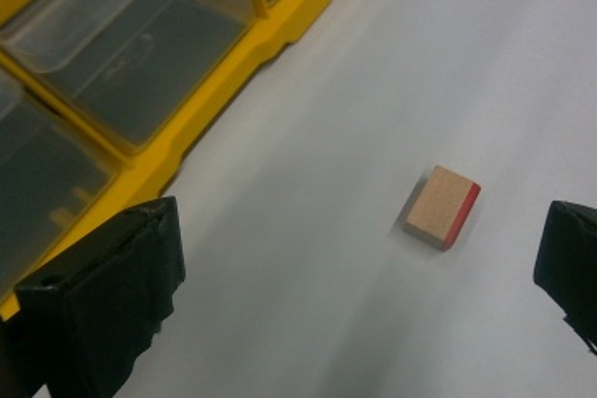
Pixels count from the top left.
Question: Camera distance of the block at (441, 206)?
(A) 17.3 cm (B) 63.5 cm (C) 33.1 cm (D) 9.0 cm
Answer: (A)

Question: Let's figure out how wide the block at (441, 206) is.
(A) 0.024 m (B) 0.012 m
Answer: (A)

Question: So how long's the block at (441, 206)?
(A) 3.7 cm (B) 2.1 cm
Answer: (A)

